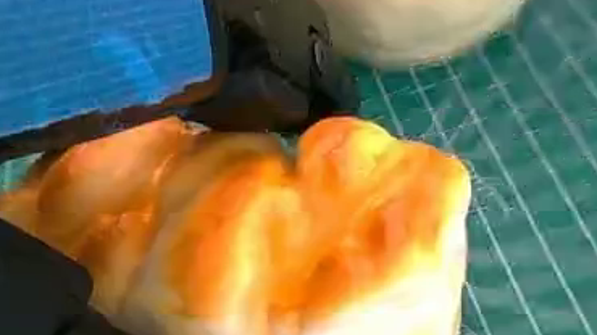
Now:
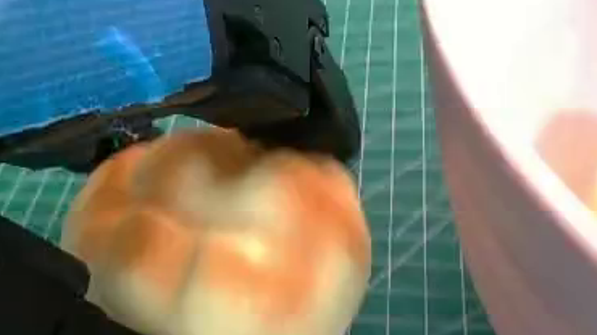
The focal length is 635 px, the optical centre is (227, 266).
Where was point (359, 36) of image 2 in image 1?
out of view
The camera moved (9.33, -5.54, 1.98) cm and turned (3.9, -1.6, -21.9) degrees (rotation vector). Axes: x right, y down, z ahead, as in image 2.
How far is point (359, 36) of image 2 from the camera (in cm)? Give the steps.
Match in image 1: out of view, so can't triangulate
Depth ≈ 24.4 cm
